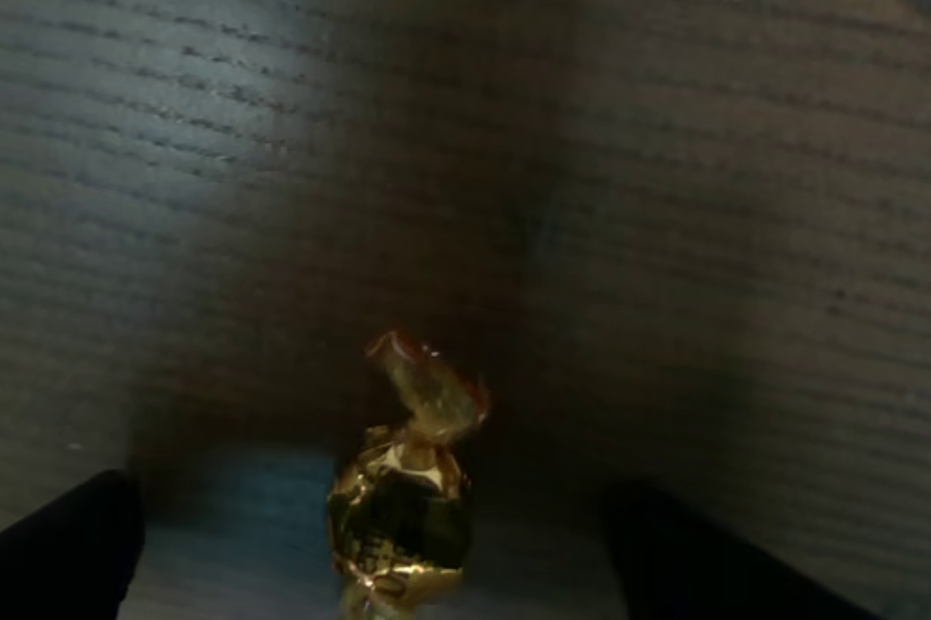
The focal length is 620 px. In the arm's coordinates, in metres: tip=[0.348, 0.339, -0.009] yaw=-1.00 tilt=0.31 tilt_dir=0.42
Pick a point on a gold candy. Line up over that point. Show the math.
Gold candy: at (402, 496)
Spot straight below the gripper: (389, 469)
Gap right in the picture ~ 0.002 m
Gap up in the picture ~ 0.007 m (measured in the arm's xy plane; from this camera angle, the point appears below the landing spot)
Picture right, in the arm's axes = (cos(yaw), sin(yaw)) = (cos(-1.00), sin(-1.00)) = (0.540, -0.841)
Picture up, in the arm's axes = (-sin(yaw), cos(yaw)) = (0.841, 0.540)
Move = gap right * picture right + gap up * picture up = 0.002 * (0.540, -0.841) + 0.007 * (0.841, 0.540) = (0.007, 0.002) m
New position = tip + move = (0.348, 0.339) + (0.007, 0.002) = (0.355, 0.341) m
Distance to move = sqrt(0.007**2 + 0.002**2) = 0.007 m
Lined up to begin with (within 0.02 m)? 0.007 < 0.02, so yes
